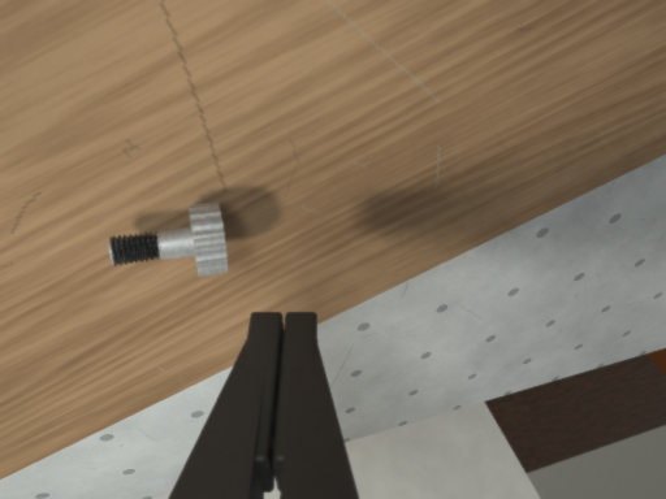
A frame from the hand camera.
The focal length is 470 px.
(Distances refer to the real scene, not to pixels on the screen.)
pixel <8, 242>–pixel <483, 163> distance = 138 mm
real distance the bolt located at <178, 242> to pixel <292, 248> = 41 mm
the bolt located at <178, 242> distance from viewpoint = 121 mm
est. distance pixel <190, 421> to pixel <106, 339> = 75 mm
pixel <8, 242> depth estimate = 120 mm
pixel <106, 339> distance to camera = 156 mm
camera range to pixel <515, 142> = 151 mm
real distance pixel <515, 142> to pixel <177, 273> = 114 mm
